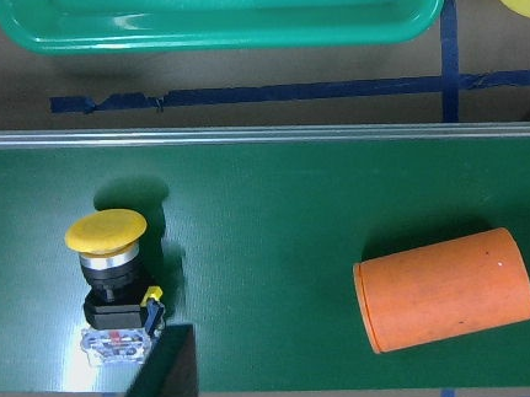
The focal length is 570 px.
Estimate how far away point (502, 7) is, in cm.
33.8
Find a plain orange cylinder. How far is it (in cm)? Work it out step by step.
Pixel: (434, 293)
Opposite edges: (361, 310), (525, 271)
Size in the image = √((525 - 361)² + (310 - 271)²) = 169 px
Physical size ≈ 8.1 cm
Distance = focal length · physical size / size in the image = 570 · 8.1 / 169 = 27.3 cm
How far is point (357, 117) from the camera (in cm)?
35.7
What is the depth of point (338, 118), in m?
0.357
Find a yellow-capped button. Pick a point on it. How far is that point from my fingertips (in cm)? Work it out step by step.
Where the fingertips would meet: at (365, 333), depth ≈ 16.0 cm
Yellow-capped button: at (101, 232), depth ≈ 28.5 cm
Forward = object depth - fingertip depth = 28.5 - 16.0 = 12.5 cm
Right of the fingertips ≈ -12.2 cm
Down from the fingertips ≈ -0.5 cm
Total distance = √(forward² + right² + down²) = √(12.5² + (-12.2)² + (-0.5)²) = 17.5 cm
